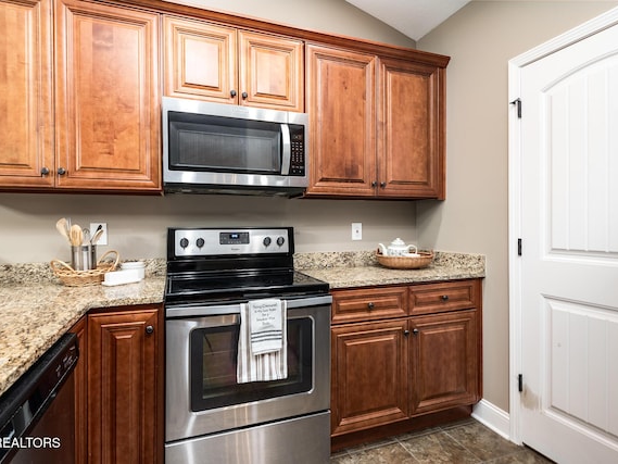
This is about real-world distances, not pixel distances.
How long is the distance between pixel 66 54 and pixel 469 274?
241 cm

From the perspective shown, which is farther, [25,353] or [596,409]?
[596,409]

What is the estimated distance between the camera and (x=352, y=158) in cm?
215

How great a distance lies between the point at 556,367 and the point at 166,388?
186cm

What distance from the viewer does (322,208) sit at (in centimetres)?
247

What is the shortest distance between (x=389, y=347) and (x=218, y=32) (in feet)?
6.31

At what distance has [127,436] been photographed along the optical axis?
1.46m

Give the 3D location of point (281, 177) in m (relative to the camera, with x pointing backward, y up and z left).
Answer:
(-1.93, 0.30, 0.15)

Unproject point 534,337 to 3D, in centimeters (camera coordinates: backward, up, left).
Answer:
(-186, -56, -120)

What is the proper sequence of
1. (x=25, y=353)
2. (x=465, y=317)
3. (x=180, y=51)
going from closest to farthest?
(x=25, y=353), (x=180, y=51), (x=465, y=317)

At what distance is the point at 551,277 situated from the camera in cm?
177

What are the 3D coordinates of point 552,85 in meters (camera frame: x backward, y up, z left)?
(-1.76, 0.74, -1.22)

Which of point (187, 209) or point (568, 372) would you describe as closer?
point (568, 372)

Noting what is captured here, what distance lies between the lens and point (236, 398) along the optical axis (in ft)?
5.21

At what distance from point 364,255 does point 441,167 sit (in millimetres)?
806

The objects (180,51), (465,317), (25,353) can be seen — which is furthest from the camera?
(465,317)

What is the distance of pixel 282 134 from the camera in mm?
1908

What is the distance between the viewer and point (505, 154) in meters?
2.00

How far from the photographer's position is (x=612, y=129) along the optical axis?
1.51 metres

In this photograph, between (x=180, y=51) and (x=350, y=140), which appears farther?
(x=350, y=140)

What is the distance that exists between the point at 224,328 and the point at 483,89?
2023 mm

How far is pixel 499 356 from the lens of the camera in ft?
6.73

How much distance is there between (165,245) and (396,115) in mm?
1656
